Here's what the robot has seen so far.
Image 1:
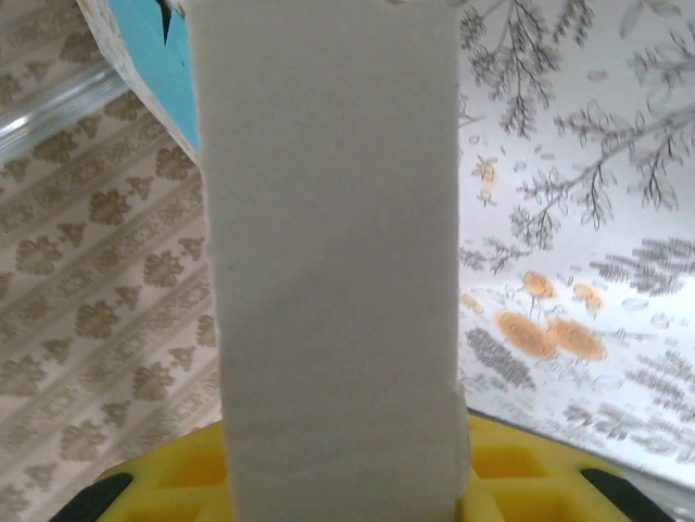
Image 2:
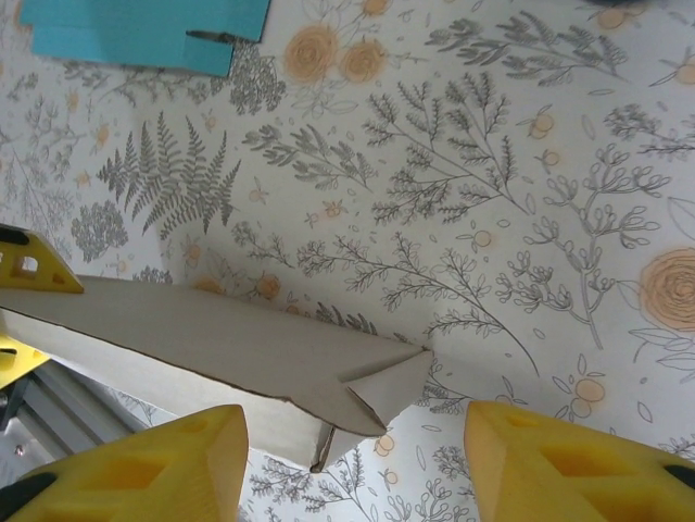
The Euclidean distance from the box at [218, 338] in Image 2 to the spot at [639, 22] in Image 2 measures 25.3 centimeters.
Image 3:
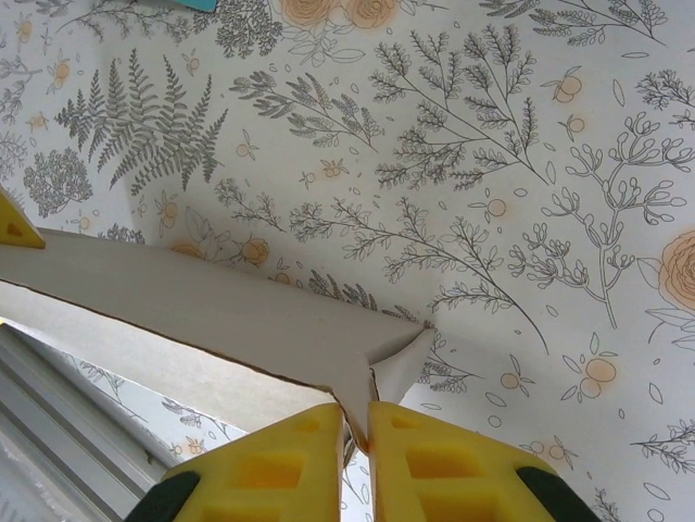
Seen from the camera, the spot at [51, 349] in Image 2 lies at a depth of 17.3 centimeters.
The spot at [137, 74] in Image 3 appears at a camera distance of 30.2 centimeters.
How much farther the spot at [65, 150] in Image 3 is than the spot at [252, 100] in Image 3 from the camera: 5.4 centimeters.
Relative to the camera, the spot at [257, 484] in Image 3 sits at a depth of 7.2 centimeters.
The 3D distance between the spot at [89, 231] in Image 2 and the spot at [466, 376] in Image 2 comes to 34.1 centimeters.
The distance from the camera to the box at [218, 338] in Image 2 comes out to 16.8 centimeters.
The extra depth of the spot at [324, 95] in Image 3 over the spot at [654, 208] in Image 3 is 5.6 centimeters.
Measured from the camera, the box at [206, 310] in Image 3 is 14.8 centimeters away.
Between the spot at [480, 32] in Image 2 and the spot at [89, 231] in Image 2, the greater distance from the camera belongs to the spot at [89, 231] in Image 2.
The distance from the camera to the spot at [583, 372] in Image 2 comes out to 21.3 centimeters.
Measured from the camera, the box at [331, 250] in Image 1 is 5.1 centimeters away.
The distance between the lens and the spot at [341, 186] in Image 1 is 5.0 centimeters.
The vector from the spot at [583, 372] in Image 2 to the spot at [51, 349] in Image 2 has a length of 24.6 centimeters.
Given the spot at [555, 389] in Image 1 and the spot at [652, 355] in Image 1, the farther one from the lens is the spot at [555, 389] in Image 1.
